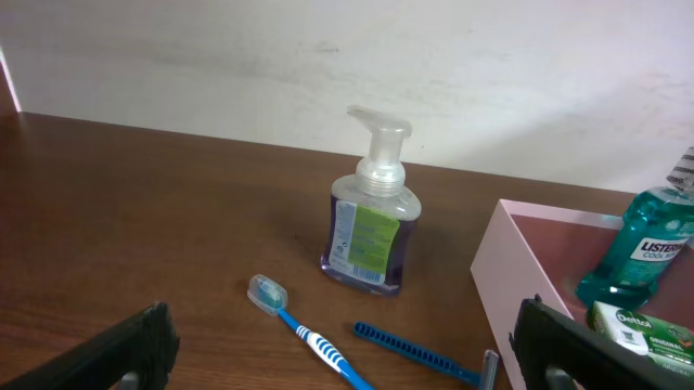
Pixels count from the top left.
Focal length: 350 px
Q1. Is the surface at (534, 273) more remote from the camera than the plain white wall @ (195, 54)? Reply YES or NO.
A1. NO.

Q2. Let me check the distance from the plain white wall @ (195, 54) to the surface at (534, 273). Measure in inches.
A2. 22.2 in.

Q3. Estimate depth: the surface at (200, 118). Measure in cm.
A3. 61.5 cm.

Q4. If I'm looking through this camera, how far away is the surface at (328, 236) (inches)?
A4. 16.3 in.

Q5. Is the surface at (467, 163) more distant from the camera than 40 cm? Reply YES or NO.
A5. YES.

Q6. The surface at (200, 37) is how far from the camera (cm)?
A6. 55.0 cm.

